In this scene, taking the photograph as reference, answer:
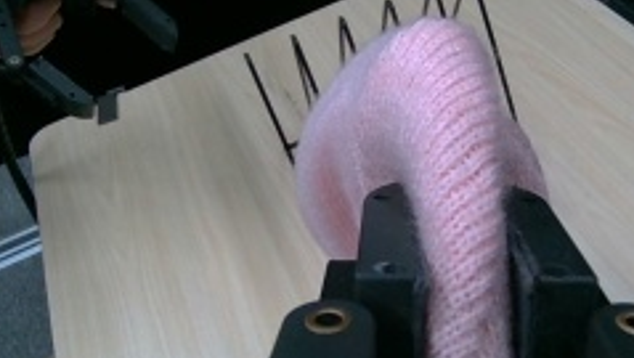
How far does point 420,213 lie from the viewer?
0.284ft

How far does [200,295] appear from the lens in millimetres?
475

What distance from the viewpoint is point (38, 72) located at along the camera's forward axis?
362 mm

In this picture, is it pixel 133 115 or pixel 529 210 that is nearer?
pixel 529 210

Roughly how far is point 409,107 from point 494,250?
1.05 inches

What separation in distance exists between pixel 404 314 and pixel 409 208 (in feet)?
0.07

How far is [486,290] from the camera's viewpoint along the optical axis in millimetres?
78

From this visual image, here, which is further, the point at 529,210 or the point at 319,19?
the point at 319,19

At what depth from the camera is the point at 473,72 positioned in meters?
0.09

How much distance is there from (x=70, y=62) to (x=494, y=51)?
97.7 cm

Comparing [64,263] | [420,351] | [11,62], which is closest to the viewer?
[420,351]

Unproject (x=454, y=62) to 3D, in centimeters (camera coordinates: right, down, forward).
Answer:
(2.2, -1.9, 9.0)

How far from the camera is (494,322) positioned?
0.255ft

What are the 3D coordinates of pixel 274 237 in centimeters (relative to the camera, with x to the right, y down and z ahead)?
(-3.4, 4.9, 49.3)

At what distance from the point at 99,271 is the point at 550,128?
41.1cm

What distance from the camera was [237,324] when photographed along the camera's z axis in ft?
1.48

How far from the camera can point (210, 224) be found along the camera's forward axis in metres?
0.52
